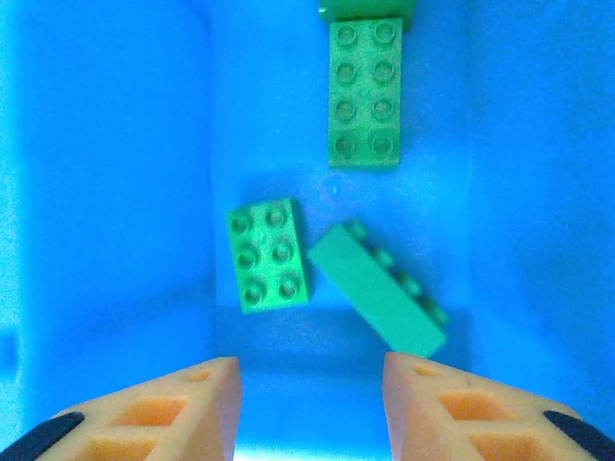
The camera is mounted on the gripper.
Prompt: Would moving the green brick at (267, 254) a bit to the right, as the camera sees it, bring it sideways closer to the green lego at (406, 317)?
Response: yes

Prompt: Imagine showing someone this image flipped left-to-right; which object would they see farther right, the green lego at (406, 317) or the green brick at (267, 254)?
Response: the green brick

